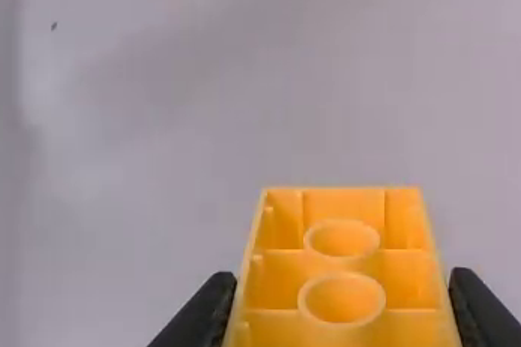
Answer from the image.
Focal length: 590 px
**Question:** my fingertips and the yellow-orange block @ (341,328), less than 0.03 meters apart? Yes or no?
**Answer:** yes

